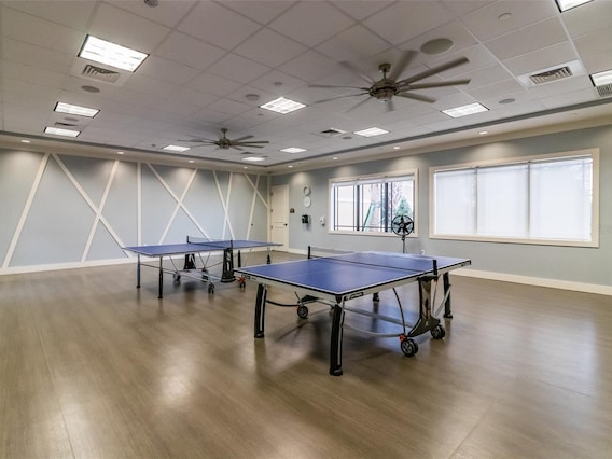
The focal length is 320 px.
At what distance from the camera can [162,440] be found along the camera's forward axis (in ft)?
6.19

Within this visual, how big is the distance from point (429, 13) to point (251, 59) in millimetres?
1863

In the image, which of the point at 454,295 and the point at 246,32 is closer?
the point at 246,32

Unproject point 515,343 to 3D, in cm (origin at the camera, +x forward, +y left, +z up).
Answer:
(355, -226, -123)

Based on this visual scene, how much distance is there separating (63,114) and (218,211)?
5.91 meters

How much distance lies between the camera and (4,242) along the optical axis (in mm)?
7004

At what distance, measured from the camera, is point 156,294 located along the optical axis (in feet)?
17.7

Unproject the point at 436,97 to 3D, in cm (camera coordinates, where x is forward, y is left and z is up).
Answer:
(488, -196, 199)

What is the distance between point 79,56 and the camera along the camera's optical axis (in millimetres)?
3452

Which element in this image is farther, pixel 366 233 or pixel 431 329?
pixel 366 233

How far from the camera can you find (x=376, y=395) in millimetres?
2465

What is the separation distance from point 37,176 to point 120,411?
792 cm

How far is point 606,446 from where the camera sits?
6.49 ft

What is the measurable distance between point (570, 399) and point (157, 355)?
11.5ft

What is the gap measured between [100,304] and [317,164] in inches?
301

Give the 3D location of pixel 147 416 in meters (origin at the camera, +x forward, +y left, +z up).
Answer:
(2.11, 1.09, -1.27)

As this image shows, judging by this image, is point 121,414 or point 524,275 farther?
point 524,275

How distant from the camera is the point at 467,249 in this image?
742 centimetres

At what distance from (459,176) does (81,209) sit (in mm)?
9563

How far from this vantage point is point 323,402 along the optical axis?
2363 mm

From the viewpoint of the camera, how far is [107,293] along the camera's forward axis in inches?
214

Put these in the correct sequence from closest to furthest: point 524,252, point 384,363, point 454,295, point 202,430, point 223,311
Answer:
point 202,430
point 384,363
point 223,311
point 454,295
point 524,252

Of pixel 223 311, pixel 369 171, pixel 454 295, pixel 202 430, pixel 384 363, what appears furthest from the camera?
pixel 369 171
